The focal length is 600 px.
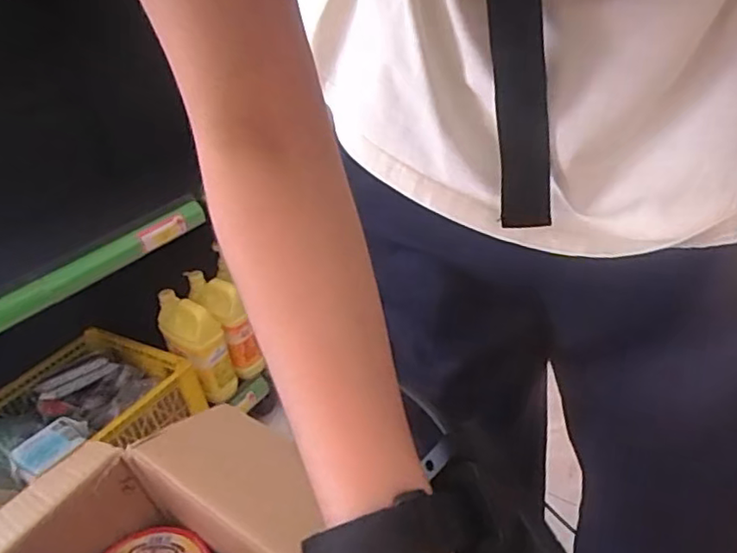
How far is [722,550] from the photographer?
445 mm

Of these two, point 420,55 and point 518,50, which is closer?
point 518,50

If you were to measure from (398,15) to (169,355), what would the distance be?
2.980 ft

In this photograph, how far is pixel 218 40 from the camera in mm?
244

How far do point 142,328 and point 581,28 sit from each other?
42.93 inches

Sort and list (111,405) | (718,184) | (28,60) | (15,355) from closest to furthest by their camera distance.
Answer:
(718,184) < (28,60) < (111,405) < (15,355)

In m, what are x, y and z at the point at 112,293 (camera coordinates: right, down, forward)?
(-0.525, 0.034, 1.231)

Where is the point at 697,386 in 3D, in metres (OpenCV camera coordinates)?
(0.223, 0.074, 0.408)

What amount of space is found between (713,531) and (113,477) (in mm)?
457

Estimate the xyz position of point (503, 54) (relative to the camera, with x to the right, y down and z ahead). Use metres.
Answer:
(0.079, -0.131, 0.349)

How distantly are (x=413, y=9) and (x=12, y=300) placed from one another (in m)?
0.733

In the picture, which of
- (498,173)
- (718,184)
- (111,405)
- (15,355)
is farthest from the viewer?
(15,355)

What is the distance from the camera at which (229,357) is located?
3.871 feet

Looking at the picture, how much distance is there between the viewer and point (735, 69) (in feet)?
1.051

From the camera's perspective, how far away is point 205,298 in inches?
46.34

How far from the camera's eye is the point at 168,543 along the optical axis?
0.500m

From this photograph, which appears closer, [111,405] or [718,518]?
[718,518]

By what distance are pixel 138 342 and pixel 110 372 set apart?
0.078 metres

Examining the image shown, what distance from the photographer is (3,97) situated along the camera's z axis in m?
0.930

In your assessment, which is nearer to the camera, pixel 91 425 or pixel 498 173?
pixel 498 173

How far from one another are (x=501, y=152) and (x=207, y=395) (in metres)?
0.899

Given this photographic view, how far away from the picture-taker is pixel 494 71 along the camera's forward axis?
0.358m

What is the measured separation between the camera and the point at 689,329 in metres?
0.394
